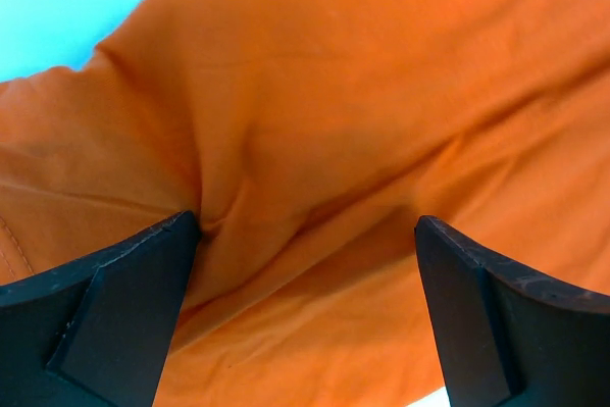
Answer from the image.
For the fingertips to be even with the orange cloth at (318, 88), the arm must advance 33 mm.
